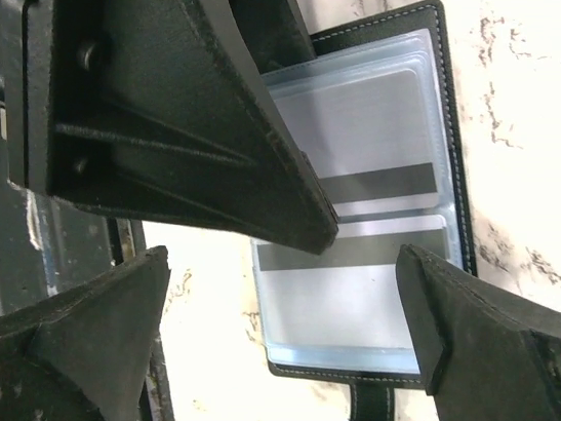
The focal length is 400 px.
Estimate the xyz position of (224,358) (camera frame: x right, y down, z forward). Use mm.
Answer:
(-31, 82, 226)

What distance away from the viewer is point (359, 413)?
18.2 cm

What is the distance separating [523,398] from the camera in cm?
6.8

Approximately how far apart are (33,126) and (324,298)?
5.06 inches

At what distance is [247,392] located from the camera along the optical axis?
0.724 ft

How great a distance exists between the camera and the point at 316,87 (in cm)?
16.3

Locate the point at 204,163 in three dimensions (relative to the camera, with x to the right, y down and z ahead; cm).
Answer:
(-2.0, -1.2, 10.7)

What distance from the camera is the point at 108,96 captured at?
0.10m

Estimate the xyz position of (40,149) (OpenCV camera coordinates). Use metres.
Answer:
(-0.054, -0.014, 0.093)

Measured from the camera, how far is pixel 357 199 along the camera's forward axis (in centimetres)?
16.5

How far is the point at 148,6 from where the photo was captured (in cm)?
8.4

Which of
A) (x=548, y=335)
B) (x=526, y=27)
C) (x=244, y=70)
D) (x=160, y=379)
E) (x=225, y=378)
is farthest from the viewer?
(x=160, y=379)

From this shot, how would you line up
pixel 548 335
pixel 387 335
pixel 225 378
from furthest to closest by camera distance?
pixel 225 378 > pixel 387 335 > pixel 548 335

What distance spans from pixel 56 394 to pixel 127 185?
53 millimetres

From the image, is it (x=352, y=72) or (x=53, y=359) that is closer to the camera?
(x=53, y=359)

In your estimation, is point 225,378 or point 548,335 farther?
point 225,378

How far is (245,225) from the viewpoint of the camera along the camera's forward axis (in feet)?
0.39

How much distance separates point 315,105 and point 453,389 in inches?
4.48

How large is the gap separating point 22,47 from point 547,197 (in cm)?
16.6

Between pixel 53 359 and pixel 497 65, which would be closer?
pixel 53 359

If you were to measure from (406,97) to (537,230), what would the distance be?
7.1cm

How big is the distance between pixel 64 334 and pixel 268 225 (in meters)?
0.06

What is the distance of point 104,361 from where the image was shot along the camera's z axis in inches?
4.07
